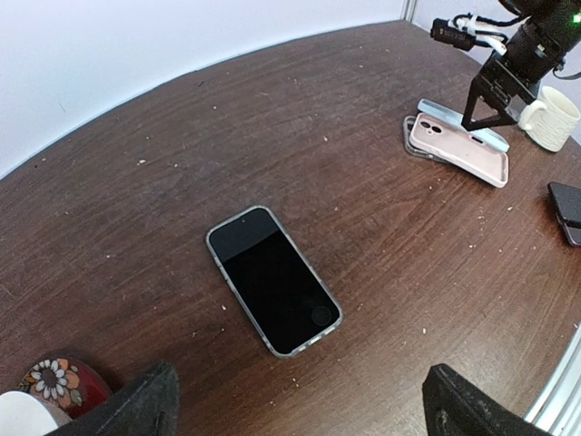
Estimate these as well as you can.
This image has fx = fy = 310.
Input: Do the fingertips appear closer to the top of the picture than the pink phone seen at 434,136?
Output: No.
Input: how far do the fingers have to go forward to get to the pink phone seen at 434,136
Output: Roughly 34.6 centimetres ahead of the tips.
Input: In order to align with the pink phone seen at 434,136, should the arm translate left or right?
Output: Right, that's it.
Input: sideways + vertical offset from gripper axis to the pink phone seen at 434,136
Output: It's 18.7 centimetres right and 4.2 centimetres up in the gripper's frame.
